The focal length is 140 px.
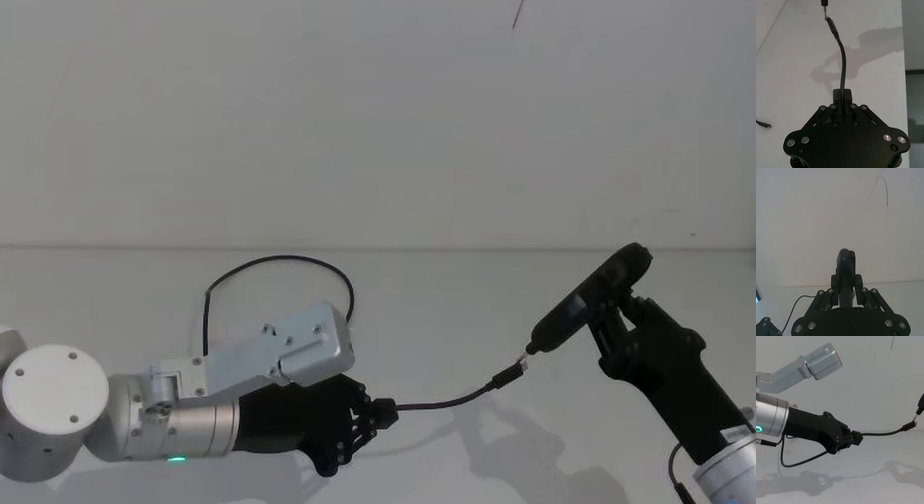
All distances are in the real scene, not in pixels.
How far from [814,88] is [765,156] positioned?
0.594 ft

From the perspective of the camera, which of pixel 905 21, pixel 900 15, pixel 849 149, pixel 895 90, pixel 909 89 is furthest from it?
pixel 909 89

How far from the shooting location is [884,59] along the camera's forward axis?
29.9cm

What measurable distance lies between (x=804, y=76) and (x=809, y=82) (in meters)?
0.032

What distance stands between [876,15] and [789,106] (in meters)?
0.335

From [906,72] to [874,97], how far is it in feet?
3.520

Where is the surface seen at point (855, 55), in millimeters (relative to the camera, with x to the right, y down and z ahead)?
(36, -67, 331)

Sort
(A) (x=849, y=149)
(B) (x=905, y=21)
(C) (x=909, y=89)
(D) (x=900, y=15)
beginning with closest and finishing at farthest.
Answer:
(A) (x=849, y=149) → (D) (x=900, y=15) → (B) (x=905, y=21) → (C) (x=909, y=89)

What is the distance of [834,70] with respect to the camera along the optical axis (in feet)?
1.126

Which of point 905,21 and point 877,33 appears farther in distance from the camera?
point 905,21

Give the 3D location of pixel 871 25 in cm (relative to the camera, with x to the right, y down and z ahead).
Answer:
(8.4, -15.7, 36.7)

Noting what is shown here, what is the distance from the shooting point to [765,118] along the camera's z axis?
338mm

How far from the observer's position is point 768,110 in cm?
34.8

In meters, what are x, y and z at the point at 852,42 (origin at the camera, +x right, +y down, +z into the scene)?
(0.033, -0.108, 0.357)

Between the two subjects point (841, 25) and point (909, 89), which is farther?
point (909, 89)

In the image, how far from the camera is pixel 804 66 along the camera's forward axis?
0.386 m

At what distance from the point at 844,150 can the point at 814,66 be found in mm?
296

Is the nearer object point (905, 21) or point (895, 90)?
point (895, 90)

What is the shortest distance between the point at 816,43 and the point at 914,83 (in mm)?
985

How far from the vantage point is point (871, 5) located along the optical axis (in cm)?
40.9

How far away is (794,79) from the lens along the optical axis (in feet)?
1.222

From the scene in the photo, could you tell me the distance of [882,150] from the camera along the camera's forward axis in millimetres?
100

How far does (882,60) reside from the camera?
0.299 meters
